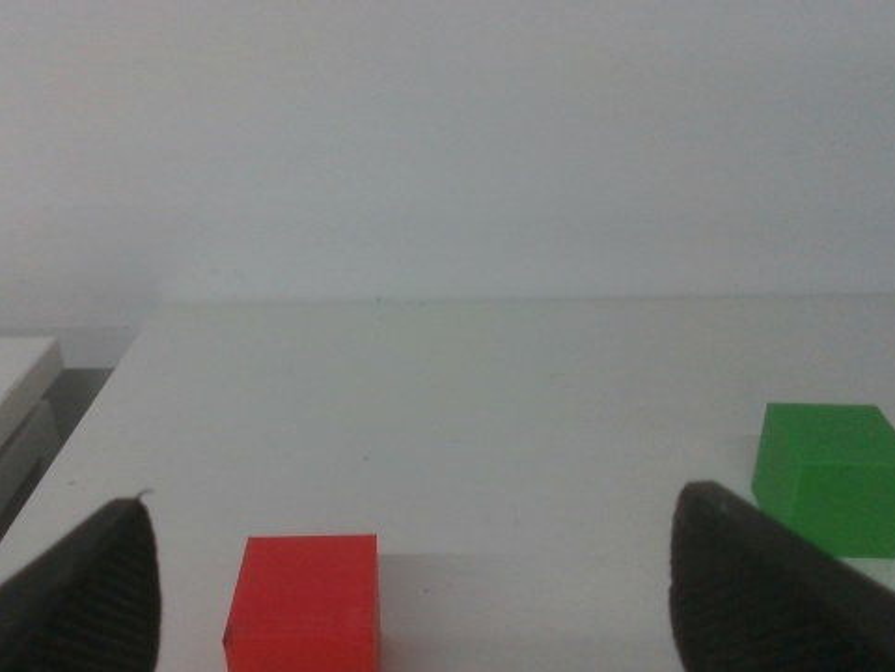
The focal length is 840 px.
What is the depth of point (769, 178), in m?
0.607
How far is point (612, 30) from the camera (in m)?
0.565
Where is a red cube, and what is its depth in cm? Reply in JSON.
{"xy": [302, 602], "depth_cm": 27.2}
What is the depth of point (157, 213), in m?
0.621
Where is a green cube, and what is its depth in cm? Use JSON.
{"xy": [838, 478], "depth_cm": 36.6}
